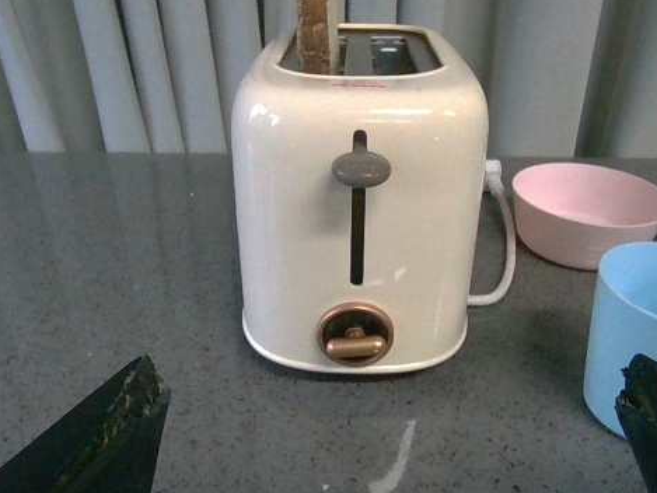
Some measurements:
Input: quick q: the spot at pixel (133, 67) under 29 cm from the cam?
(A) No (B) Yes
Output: (A)
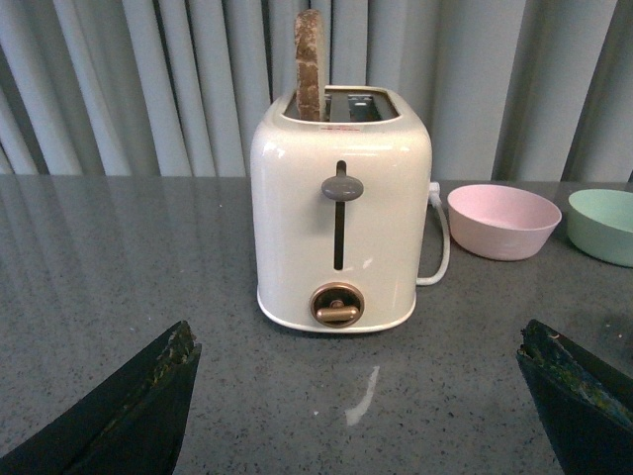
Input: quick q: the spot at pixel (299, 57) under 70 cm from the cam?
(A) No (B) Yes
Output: (B)
